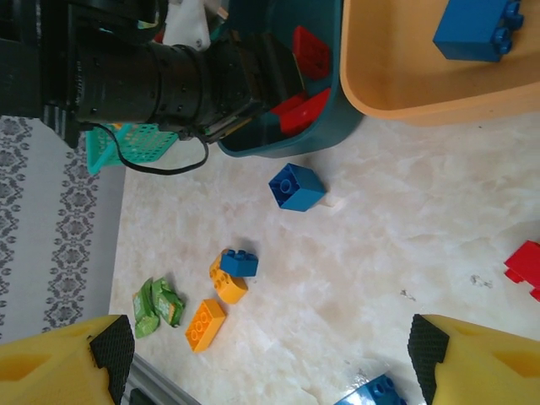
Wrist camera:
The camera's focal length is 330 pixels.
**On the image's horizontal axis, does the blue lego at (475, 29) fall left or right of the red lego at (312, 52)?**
right

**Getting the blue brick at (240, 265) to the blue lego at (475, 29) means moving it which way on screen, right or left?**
right

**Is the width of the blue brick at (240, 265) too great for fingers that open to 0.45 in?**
yes

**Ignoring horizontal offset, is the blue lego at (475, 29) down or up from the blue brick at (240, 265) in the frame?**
up

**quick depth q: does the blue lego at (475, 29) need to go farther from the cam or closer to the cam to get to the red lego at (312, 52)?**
farther

